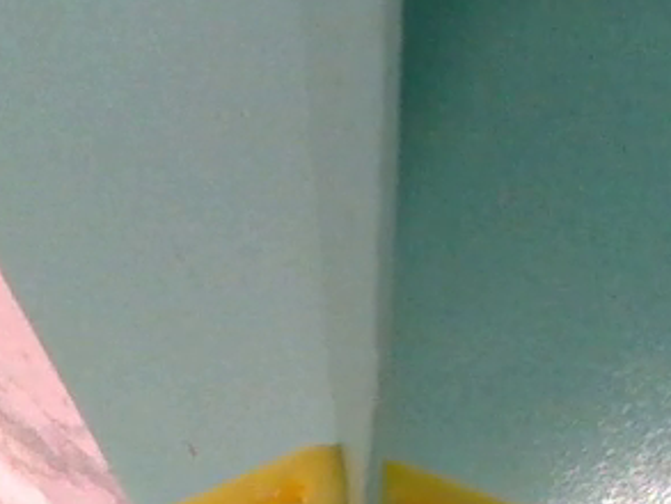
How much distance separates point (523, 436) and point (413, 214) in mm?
50

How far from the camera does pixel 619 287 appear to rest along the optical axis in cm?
13.5

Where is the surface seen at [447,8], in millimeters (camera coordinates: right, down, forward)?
(15, -33, 120)

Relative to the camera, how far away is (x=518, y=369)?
0.16 m

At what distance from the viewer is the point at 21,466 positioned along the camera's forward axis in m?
0.46

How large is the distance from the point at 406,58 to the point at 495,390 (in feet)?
0.22

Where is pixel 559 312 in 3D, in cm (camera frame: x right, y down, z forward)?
(3.6, 0.9, 14.4)

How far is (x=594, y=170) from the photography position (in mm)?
124

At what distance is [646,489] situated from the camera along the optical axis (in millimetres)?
160

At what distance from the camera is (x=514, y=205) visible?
0.14 meters

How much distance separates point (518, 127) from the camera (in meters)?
0.13

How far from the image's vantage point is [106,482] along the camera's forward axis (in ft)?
1.26

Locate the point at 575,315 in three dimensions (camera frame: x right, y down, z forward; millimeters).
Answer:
(38, 10, 142)

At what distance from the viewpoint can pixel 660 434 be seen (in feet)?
0.49

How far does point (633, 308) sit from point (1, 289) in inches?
9.91

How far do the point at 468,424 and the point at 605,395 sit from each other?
32mm
